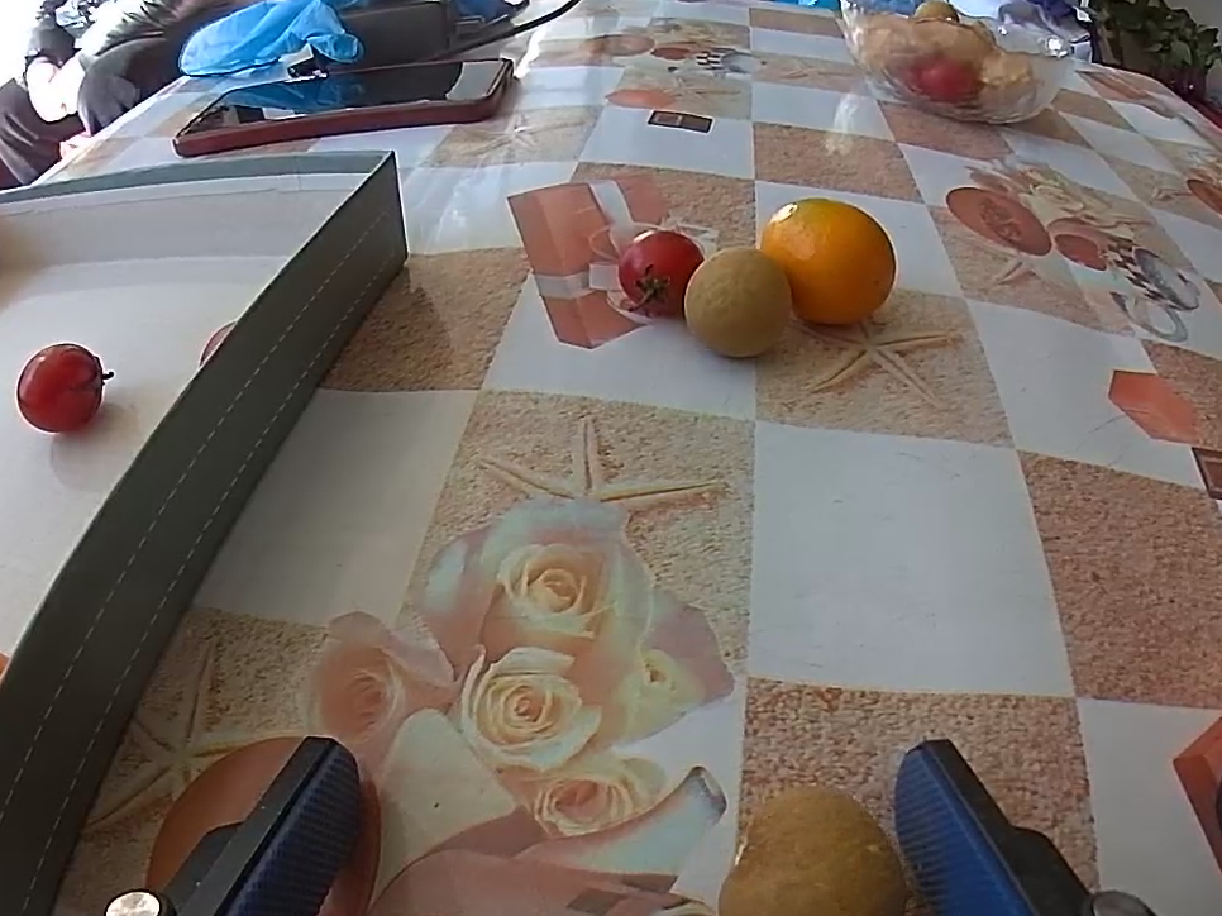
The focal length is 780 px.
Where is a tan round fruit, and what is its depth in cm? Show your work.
Location: (740, 296)
Endpoints: (685, 303), (791, 303)
Size in the image = 791 - 685 = 106 px
True size ≈ 2.5 cm
Distance = focal length * true size / size in the image = 780 * 2.5 / 106 = 18.4 cm
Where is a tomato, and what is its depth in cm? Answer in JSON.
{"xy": [58, 392], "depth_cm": 15.2}
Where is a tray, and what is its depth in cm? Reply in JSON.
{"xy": [1, 285], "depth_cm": 22.0}
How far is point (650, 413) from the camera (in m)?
0.172
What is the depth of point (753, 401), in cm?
17.5
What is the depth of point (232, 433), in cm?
14.2
